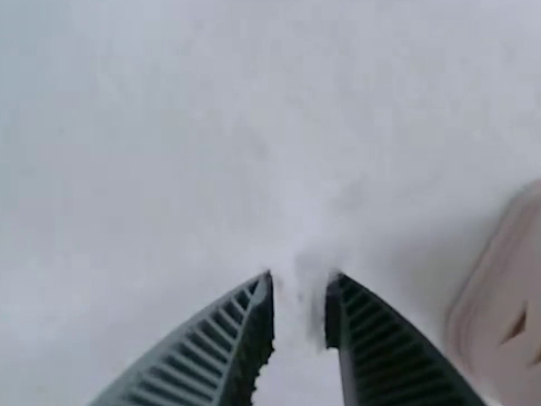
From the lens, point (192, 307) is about 6.2 in away.
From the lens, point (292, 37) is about 6.1 in away.
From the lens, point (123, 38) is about 6.1 in away.
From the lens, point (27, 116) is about 6.2 in away.
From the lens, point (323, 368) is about 6.2 in away.
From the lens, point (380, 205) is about 6.1 in away.
